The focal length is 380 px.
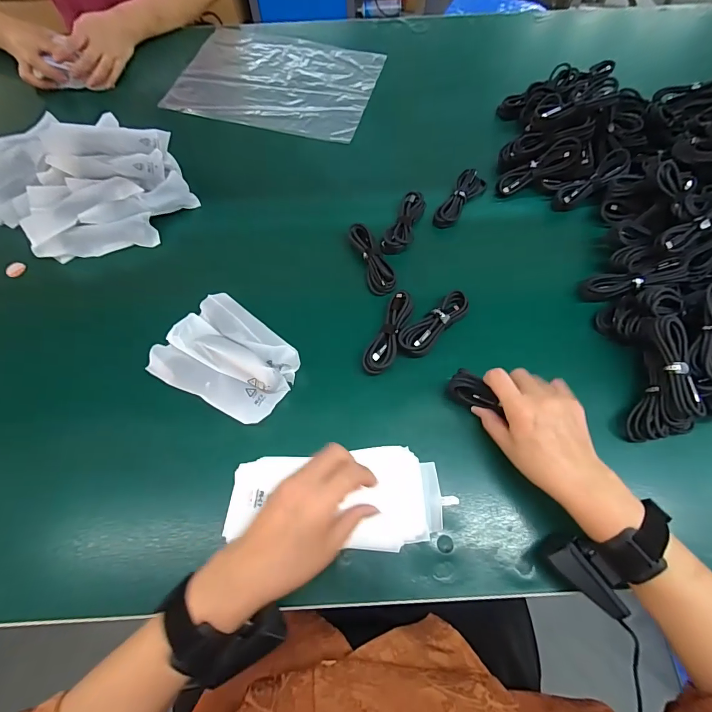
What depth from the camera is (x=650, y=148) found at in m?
0.57

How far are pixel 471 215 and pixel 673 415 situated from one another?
1.181ft

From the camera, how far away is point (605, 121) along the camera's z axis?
0.56 metres

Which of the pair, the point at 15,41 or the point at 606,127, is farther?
the point at 15,41

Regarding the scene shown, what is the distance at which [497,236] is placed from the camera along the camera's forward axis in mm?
556

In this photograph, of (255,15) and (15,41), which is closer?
(15,41)

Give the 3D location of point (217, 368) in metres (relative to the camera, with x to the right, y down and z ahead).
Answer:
(-0.156, 0.014, 0.422)

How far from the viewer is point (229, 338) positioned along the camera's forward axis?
44.8 cm

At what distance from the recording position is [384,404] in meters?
0.49

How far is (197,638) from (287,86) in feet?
2.65

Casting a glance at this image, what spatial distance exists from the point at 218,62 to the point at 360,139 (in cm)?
35.7

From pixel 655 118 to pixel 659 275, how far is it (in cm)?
28.2

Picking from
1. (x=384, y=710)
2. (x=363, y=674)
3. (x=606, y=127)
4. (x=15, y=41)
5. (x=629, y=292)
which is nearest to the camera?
(x=384, y=710)

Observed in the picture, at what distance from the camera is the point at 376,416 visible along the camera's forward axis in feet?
1.60

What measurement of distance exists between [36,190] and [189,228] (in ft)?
0.64

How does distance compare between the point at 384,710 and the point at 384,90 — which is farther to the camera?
the point at 384,90

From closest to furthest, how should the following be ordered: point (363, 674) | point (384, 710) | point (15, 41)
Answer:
1. point (384, 710)
2. point (363, 674)
3. point (15, 41)

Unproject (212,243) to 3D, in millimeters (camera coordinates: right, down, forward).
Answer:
(-216, -169, 566)

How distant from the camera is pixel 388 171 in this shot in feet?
2.05

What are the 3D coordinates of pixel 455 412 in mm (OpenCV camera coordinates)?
(124, 71, 468)

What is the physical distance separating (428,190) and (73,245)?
0.52 m

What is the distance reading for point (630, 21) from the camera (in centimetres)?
166.8

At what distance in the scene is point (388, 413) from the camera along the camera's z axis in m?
0.49
